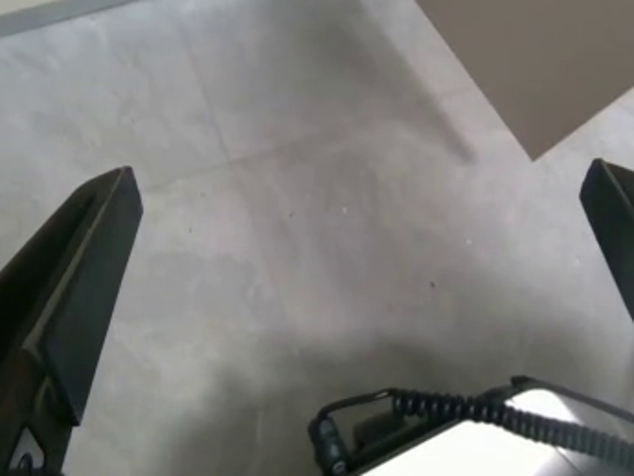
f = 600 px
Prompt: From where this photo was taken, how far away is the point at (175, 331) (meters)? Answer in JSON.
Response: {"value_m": 0.699}

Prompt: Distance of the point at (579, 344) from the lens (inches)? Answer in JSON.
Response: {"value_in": 30.8}

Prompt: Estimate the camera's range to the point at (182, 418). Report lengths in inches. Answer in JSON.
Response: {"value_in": 27.3}

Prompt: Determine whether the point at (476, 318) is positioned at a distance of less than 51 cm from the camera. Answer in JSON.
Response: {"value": false}

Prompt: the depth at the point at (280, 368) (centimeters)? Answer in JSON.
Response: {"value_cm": 72.0}

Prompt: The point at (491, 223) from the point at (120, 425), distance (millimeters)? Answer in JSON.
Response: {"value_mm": 521}

